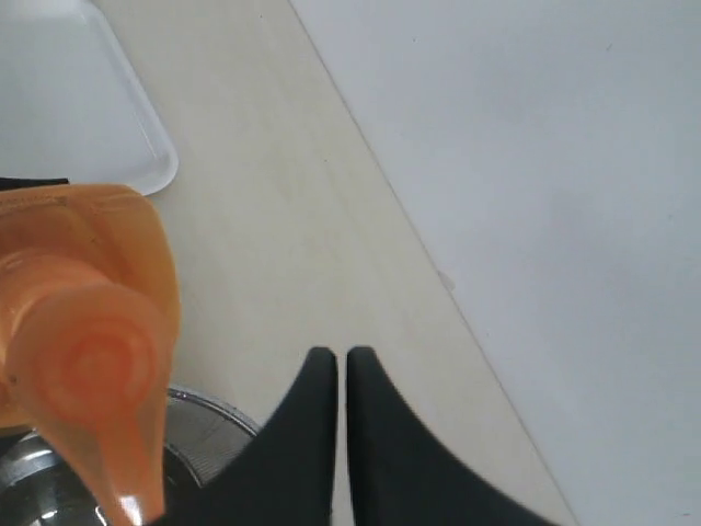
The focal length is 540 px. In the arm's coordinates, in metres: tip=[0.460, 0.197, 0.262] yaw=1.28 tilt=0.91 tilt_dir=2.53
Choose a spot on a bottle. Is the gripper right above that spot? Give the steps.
Bottle: at (91, 301)
Going straight down, the gripper lands at: (191, 468)
Offset right in the image ≈ -0.055 m
Offset up in the image ≈ 0.009 m
Image right, in the arm's axes = (cos(yaw), sin(yaw)) = (cos(1.28), sin(1.28)) = (0.287, 0.958)
Image up, in the arm's axes = (-sin(yaw), cos(yaw)) = (-0.958, 0.287)
Move = offset right · image right + offset up · image up = -0.055 · (0.287, 0.958) + 0.009 · (-0.958, 0.287) = (-0.024, -0.050) m
Target = tip + move = (0.460, 0.197) + (-0.024, -0.050) = (0.436, 0.147) m
Distance to move = √((-0.024)² + (-0.050)²) = 0.055 m
Lined up (within 0.02 m)? 0.055 ≥ 0.02, so no
